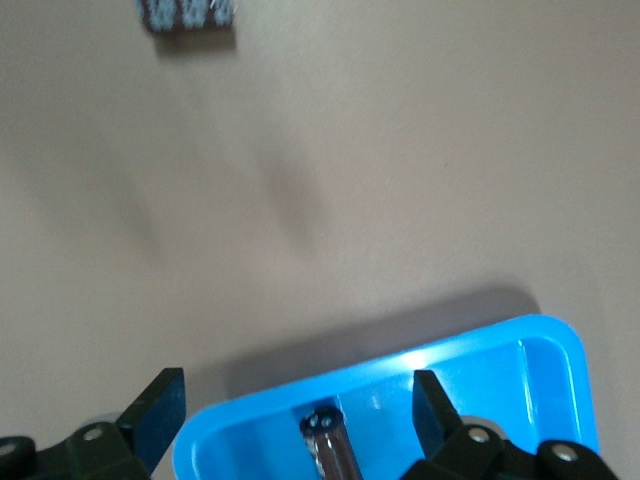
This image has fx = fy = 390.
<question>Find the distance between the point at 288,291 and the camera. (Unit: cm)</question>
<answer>It's 25.1 cm away.</answer>
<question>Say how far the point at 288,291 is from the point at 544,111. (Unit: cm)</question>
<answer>Straight line: 20.1 cm.</answer>
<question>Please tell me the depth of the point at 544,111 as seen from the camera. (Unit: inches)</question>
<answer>The point at 544,111 sits about 9.7 in away.</answer>
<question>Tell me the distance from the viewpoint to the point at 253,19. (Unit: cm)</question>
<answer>Looks like 22.3 cm.</answer>
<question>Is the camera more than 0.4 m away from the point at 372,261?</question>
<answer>No.</answer>
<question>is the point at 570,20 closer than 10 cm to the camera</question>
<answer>No.</answer>
